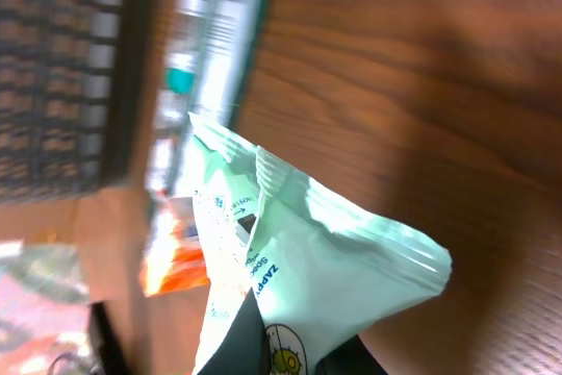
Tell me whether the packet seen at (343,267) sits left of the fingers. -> no
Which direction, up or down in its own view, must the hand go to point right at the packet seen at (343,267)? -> up
